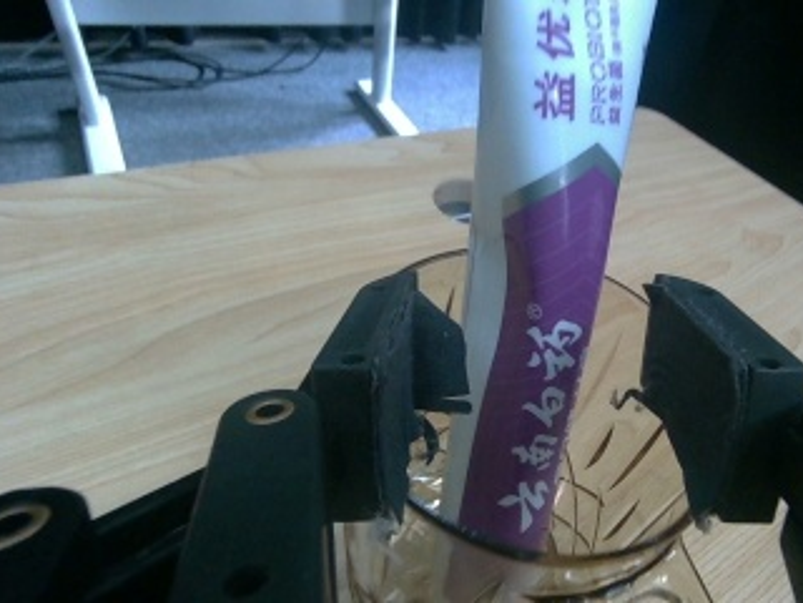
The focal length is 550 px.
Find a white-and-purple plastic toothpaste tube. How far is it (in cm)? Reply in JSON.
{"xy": [563, 43], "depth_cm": 7.8}
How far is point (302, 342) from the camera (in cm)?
23.0
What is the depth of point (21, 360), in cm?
20.0
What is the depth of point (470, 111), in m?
1.81
